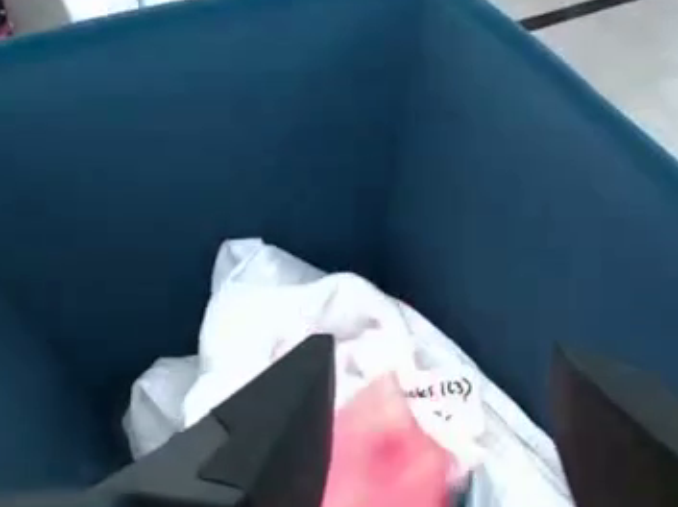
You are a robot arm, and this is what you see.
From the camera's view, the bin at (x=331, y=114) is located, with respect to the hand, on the left.
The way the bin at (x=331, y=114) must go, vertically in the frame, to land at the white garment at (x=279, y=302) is down.
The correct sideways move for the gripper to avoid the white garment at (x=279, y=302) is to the right.
